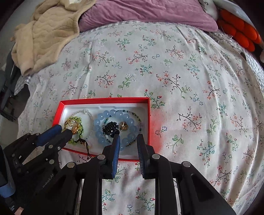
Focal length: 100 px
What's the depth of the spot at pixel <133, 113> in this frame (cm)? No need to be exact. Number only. 16
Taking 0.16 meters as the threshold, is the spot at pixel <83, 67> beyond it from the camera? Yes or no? Yes
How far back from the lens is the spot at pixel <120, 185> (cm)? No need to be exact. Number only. 15
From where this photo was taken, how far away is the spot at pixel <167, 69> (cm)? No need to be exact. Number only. 23
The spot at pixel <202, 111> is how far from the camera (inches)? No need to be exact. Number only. 7
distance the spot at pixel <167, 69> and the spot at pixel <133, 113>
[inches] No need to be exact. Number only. 6
